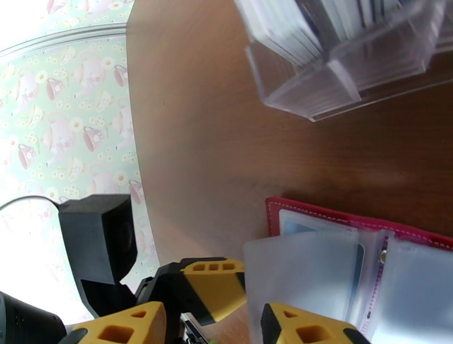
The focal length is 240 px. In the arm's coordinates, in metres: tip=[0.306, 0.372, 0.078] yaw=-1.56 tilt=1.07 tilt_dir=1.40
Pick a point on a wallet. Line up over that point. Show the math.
Wallet: pixel (376, 275)
Where the gripper would land: (329, 255)
Offset right in the image ~ 0.034 m
Offset up in the image ~ 0.008 m, after correcting for the viewing angle (in raw pixels, the point is below the landing spot)
Image right, in the arm's axes = (cos(yaw), sin(yaw)) = (cos(-1.56), sin(-1.56)) = (0.011, -1.000)
Image up, in the arm's axes = (-sin(yaw), cos(yaw)) = (1.000, 0.011)
Move = offset right * image right + offset up * image up = 0.034 * (0.011, -1.000) + 0.008 * (1.000, 0.011) = (0.008, -0.034) m
New position = tip + move = (0.306, 0.372) + (0.008, -0.034) = (0.314, 0.338) m
Distance to move = sqrt(0.008**2 + (-0.034)**2) = 0.035 m
Already lined up (within 0.02 m)? 0.035 >= 0.02, so no
